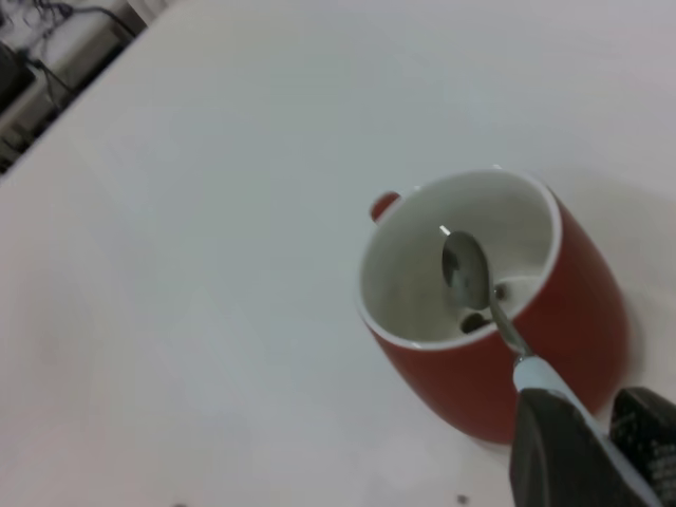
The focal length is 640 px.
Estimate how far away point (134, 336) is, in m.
0.454
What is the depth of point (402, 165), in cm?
39.9
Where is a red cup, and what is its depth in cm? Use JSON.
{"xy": [562, 301], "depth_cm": 20.8}
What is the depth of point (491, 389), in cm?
21.8
